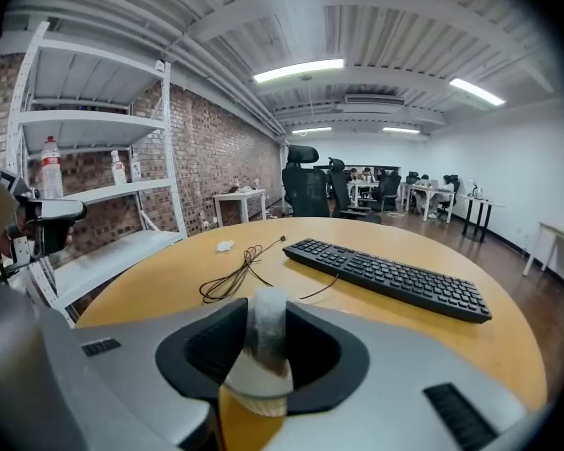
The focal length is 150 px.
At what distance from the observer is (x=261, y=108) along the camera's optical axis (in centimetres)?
282.0

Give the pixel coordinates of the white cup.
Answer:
(258,401)

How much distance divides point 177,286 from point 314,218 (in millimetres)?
622

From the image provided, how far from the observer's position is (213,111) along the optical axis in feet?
6.42

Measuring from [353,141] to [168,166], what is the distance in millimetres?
5066

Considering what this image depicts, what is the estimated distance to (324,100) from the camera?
10.181ft

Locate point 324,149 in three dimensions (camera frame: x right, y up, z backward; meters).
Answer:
(1.426, 2.476, -4.577)

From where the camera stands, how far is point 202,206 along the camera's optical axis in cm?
197.8

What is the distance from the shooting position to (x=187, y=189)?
169.2cm

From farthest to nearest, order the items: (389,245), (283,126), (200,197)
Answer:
(283,126) > (200,197) > (389,245)

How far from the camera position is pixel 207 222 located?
2091 mm

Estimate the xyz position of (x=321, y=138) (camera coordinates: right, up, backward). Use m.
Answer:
(1.336, 2.829, -4.491)

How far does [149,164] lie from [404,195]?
603.1cm

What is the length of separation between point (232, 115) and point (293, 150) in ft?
7.49

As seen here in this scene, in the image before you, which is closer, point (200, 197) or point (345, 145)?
point (200, 197)

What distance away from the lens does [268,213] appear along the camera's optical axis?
3901 mm

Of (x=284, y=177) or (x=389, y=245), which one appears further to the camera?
(x=284, y=177)

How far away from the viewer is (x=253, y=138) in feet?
11.24
